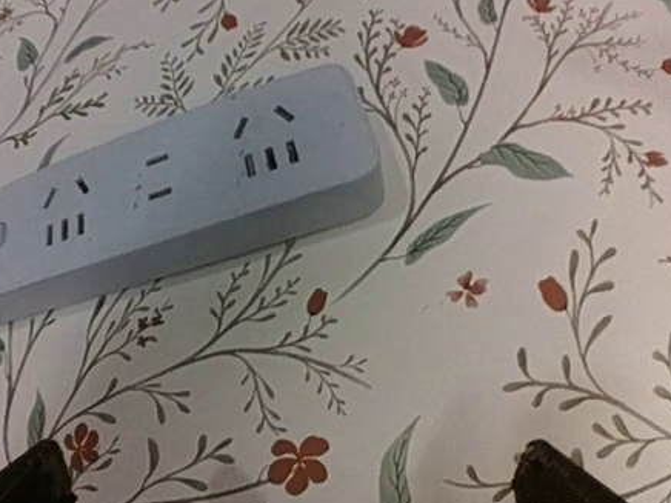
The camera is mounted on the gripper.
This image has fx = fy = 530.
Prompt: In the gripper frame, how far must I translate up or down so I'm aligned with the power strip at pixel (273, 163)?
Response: Up by 37 mm.

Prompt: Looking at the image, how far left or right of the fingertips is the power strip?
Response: Left by 6 mm.

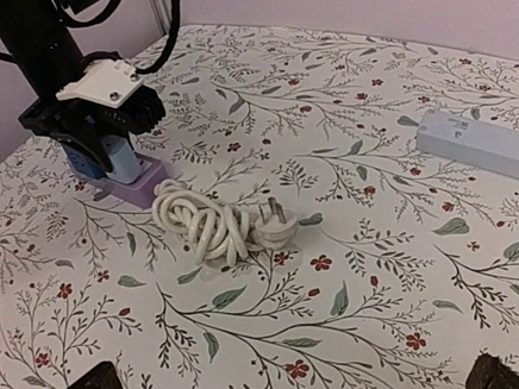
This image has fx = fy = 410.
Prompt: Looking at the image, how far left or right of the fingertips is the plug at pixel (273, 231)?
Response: Left by 13 mm.

